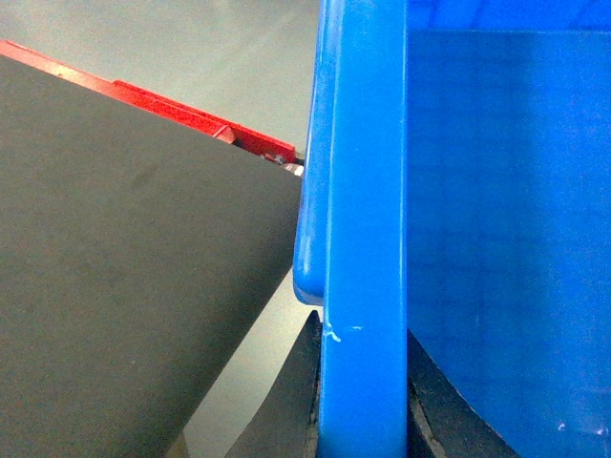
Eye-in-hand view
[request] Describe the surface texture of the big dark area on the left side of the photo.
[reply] It looks mostly smooth and matte, with a few tiny light specks scattered over it.
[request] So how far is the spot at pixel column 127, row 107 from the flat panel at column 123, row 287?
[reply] 11.0 in
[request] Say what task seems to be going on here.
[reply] Unclear, possibly handling a blue object
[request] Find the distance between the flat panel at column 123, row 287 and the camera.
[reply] 14.7 in
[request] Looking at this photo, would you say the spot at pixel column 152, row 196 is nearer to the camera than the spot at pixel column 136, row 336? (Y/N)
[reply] N
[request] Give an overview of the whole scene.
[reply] A bright blue object with a long, rounded vertical edge fills the middle and right of this close-up view. On the left is a large dark grey-brown surface with a narrow red strip running along its upper edge. Paler grey areas show behind them, and black angular parts stick out near the bottom.
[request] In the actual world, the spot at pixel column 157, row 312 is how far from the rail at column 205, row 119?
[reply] 13.6 in
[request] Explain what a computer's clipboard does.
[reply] It temporarily holds copied or cut data so that it can be pasted somewhere else.
